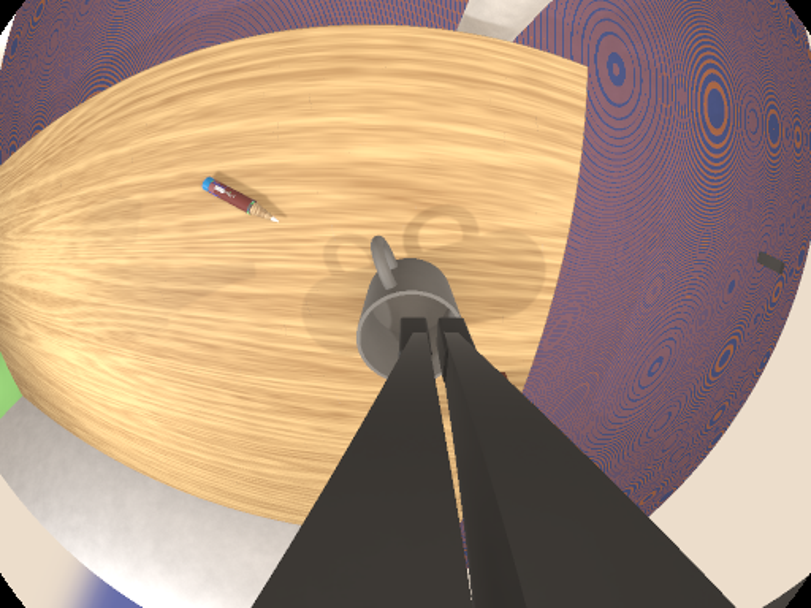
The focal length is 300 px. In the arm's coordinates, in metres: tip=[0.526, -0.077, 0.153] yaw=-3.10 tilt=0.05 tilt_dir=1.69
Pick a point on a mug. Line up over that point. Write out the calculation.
Mug: at (390, 312)
Going straight down, the gripper lands at: (415, 231)
Error right in the image ~ -0.025 m
Error up in the image ~ -0.084 m
Image right, in the arm's axes = (cos(yaw), sin(yaw)) = (cos(-3.10), sin(-3.10)) = (-0.999, -0.042)
Image up, in the arm's axes = (-sin(yaw), cos(yaw)) = (0.042, -0.999)
Move = error right * image right + error up * image up = -0.025 * (-0.999, -0.042) + (-0.084) * (0.042, -0.999) = (0.021, 0.085) m
Target = tip + move = (0.526, -0.077) + (0.021, 0.085) = (0.547, 0.008) m
Length of the move = sqrt(0.021**2 + 0.085**2) = 0.088 m
Lined up already (within 0.02 m)? 0.088 >= 0.02, so no
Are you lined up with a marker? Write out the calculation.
Marker: at (236, 198)
Going straight down, the gripper lands at: (415, 231)
Error right in the image ~ -0.173 m
Error up in the image ~ 0.043 m
Image right, in the arm's axes = (cos(yaw), sin(yaw)) = (cos(-3.10), sin(-3.10)) = (-0.999, -0.042)
Image up, in the arm's axes = (-sin(yaw), cos(yaw)) = (0.042, -0.999)
Move = error right * image right + error up * image up = -0.173 * (-0.999, -0.042) + 0.043 * (0.042, -0.999) = (0.175, -0.036) m
Target = tip + move = (0.526, -0.077) + (0.175, -0.036) = (0.701, -0.113) m
Length of the move = sqrt(0.175**2 + (-0.036)**2) = 0.179 m
Lined up (within 0.02 m)? 0.179 >= 0.02, so no
